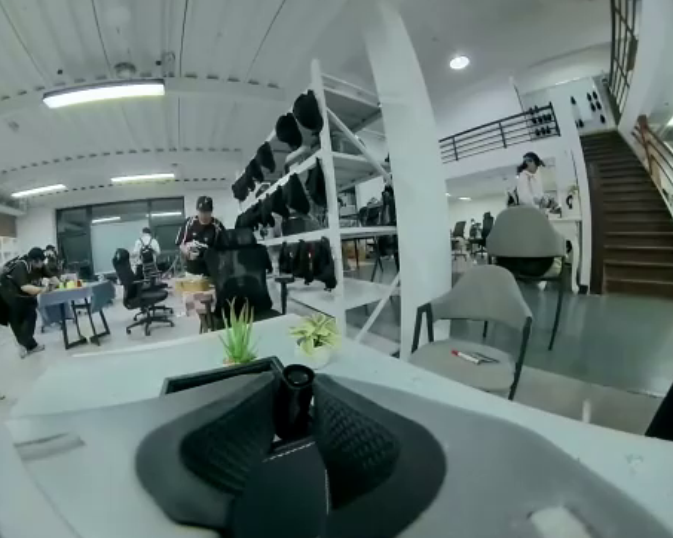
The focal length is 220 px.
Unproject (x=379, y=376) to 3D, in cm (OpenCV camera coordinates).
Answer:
(6.8, 16.1, 32.4)

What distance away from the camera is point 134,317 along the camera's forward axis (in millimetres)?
2662

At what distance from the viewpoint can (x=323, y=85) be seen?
1.026 m

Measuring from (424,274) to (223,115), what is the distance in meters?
3.070

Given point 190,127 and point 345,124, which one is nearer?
point 345,124

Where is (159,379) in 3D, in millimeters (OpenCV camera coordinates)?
(-289, 191, 283)

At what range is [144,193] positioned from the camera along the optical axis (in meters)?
3.420

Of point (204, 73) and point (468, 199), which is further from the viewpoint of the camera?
point (468, 199)

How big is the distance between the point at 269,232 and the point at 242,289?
64.2cm

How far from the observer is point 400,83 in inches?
43.65

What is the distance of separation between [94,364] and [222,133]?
3.642 metres

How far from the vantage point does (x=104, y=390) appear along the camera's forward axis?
218 millimetres

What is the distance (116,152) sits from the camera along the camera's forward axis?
7.632 ft

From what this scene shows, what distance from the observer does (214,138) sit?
293.3 cm

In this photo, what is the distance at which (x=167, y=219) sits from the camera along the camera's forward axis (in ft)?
12.305

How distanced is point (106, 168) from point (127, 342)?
2959 mm
